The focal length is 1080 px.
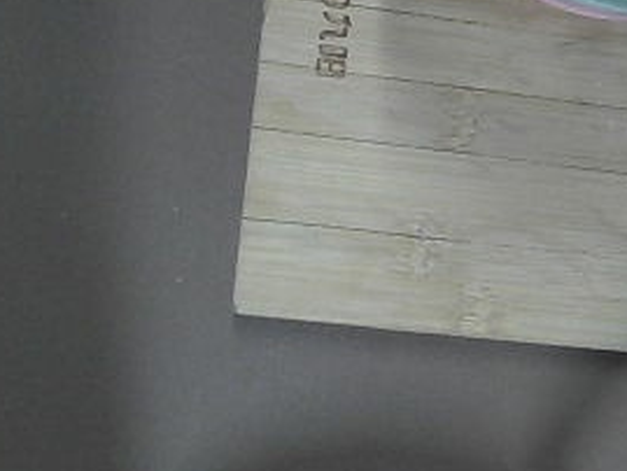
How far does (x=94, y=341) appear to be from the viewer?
39.1 centimetres

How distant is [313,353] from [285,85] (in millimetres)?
97

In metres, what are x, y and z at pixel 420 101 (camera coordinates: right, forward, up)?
(0.036, 0.363, 0.045)

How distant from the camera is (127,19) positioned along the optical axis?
37.6 cm

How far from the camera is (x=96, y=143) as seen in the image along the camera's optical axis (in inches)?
15.01

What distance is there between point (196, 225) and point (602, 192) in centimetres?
14.2

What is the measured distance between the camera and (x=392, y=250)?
370 millimetres

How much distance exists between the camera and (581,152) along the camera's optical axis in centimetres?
36.5

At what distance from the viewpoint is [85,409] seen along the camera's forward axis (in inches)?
15.50

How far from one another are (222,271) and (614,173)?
142mm

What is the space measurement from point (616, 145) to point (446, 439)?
0.124 m

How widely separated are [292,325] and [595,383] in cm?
11.4

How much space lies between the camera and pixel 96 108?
0.380 metres

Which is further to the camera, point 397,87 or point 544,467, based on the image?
point 544,467

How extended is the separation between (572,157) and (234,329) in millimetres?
134

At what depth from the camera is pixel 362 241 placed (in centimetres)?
37.0

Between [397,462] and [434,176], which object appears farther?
[397,462]

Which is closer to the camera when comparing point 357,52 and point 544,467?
point 357,52

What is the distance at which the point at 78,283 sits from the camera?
38.8 centimetres

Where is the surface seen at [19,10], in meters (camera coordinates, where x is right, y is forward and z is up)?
(-0.098, 0.376, 0.076)

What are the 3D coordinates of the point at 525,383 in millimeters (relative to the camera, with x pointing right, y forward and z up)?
(78, 392, -55)
